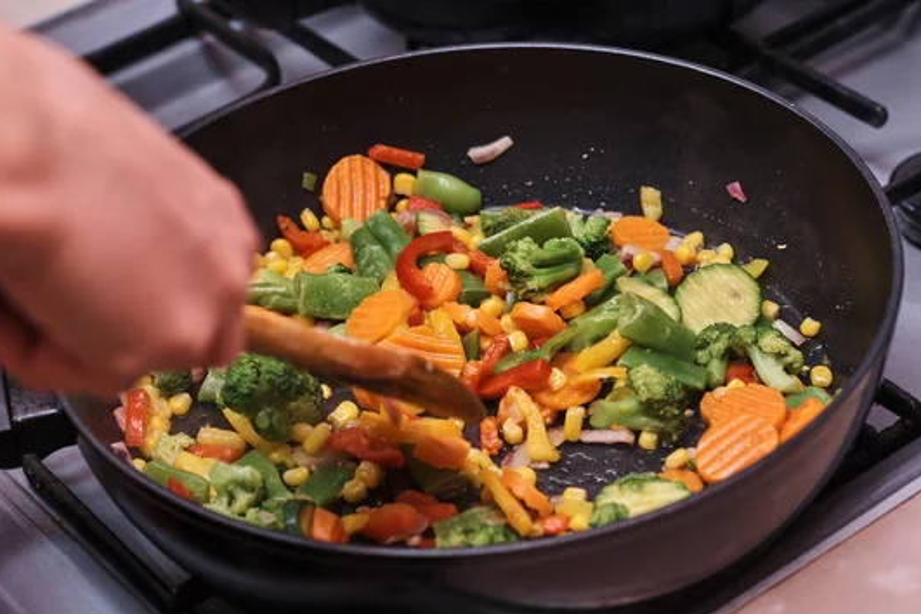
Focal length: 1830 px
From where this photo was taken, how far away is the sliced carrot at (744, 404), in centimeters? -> Around 67.2cm.
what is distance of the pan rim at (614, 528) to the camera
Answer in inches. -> Maybe 20.9in.
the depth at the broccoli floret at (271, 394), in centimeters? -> Approximately 66.7cm.
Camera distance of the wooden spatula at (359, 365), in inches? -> I'd say 21.9in.
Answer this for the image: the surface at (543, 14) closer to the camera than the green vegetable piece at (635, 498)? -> nope
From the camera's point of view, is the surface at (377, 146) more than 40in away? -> nope
